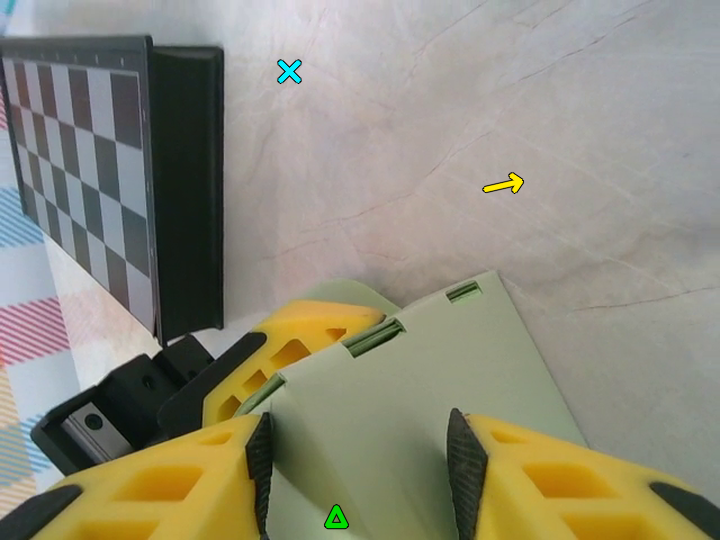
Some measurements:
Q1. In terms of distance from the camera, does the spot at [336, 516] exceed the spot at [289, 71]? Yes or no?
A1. No

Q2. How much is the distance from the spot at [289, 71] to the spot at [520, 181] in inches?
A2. ~5 inches

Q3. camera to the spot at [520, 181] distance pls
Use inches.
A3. ~6 inches

